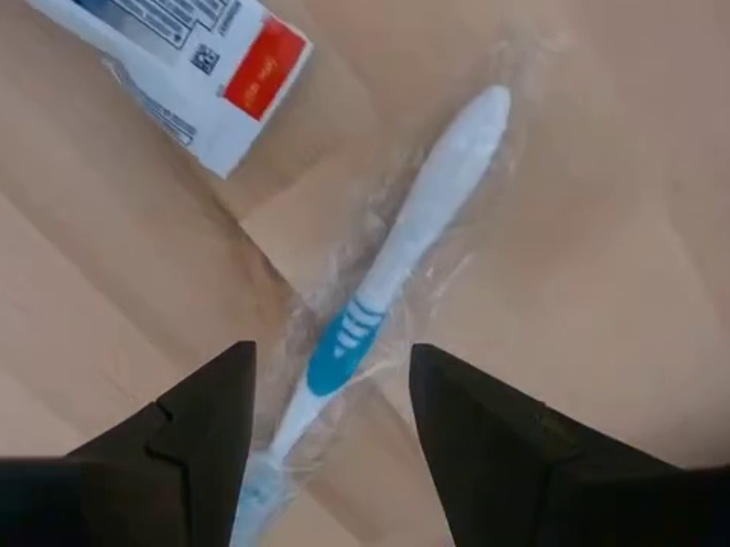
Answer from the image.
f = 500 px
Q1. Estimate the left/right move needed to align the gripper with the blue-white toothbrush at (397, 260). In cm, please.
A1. 1.7 cm right

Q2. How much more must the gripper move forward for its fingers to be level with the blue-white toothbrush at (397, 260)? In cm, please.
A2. 3.1 cm

